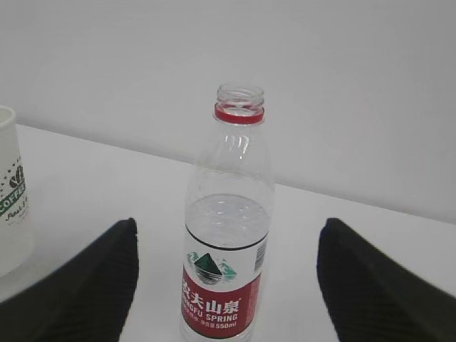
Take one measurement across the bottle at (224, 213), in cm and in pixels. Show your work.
Real size: about 6.1 cm
Edges: (184, 210), (271, 218)
Apparent size = sqrt((271 - 184)^2 + (218 - 210)^2) = 87 px
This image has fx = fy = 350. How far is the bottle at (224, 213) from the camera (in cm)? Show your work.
Distance from the camera = focal length * real size / apparent size = 350 * 6.1 / 87 = 24.5 cm
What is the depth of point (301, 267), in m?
0.391
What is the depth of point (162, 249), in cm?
39.5
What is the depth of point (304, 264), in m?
0.396
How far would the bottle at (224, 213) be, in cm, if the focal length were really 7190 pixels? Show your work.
Distance from the camera = focal length * real size / apparent size = 7190 * 6.1 / 87 = 504.1 cm
